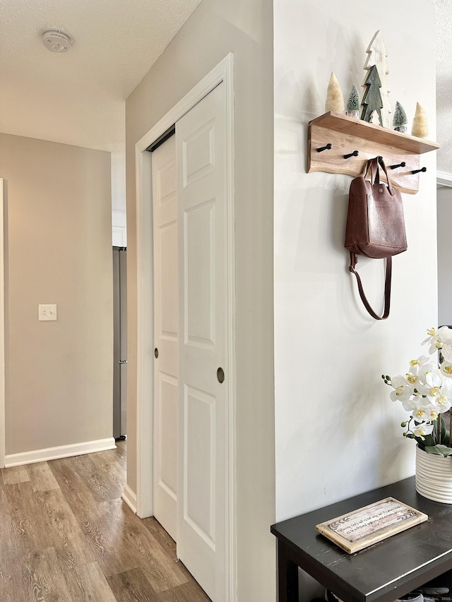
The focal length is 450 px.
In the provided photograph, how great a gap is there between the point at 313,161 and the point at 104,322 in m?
2.65

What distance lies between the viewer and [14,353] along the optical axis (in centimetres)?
333

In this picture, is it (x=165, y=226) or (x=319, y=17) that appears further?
(x=165, y=226)

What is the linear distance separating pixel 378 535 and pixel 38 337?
2.87 metres

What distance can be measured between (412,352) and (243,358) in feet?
2.32

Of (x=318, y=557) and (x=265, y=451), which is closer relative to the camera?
(x=318, y=557)

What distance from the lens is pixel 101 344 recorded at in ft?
12.1

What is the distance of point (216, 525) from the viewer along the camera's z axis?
5.72 ft

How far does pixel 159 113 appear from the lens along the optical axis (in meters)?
2.30

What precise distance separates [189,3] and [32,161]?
79.9 inches

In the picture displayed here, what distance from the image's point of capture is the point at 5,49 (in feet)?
7.21

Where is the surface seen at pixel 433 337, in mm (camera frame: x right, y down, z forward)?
(716, 127, 1543)

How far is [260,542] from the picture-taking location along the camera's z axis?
148 cm

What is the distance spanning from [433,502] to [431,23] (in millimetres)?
1899

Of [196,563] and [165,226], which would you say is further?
[165,226]

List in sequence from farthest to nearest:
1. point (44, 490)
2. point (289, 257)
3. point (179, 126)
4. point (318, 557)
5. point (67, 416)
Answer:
point (67, 416)
point (44, 490)
point (179, 126)
point (289, 257)
point (318, 557)

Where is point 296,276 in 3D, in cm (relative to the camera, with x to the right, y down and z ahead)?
(23, -8, 146)

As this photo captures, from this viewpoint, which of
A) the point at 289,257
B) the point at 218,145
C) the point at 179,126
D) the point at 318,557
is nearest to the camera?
the point at 318,557

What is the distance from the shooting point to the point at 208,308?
181 centimetres

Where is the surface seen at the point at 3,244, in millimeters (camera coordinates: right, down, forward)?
(-1641, -416, 3287)

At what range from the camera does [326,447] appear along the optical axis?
152 cm

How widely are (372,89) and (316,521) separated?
57.3 inches

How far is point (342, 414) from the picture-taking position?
1.57 metres
